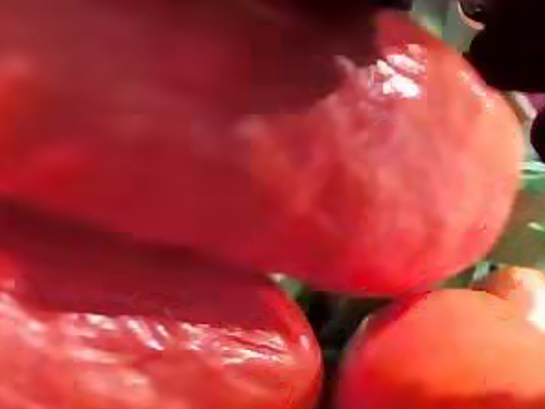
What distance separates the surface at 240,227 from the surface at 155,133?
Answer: The surface at 240,227 and the surface at 155,133 sit about 22 millimetres from each other.
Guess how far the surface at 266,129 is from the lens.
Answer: The surface at 266,129 has a depth from the camera of 96 millimetres.
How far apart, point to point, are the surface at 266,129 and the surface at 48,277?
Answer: Measured point to point, the surface at 266,129 and the surface at 48,277 are 43 millimetres apart.
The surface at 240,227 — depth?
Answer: The distance between the lens and the surface at 240,227 is 103 millimetres.
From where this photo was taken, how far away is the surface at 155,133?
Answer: Looking through the camera, the surface at 155,133 is about 94 millimetres away.
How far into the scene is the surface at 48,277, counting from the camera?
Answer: The photo places the surface at 48,277 at a depth of 101 millimetres.
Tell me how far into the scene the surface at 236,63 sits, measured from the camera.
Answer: Relative to the camera, the surface at 236,63 sits at a depth of 94 millimetres.
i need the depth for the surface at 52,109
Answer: The camera sees the surface at 52,109 at a depth of 90 millimetres.
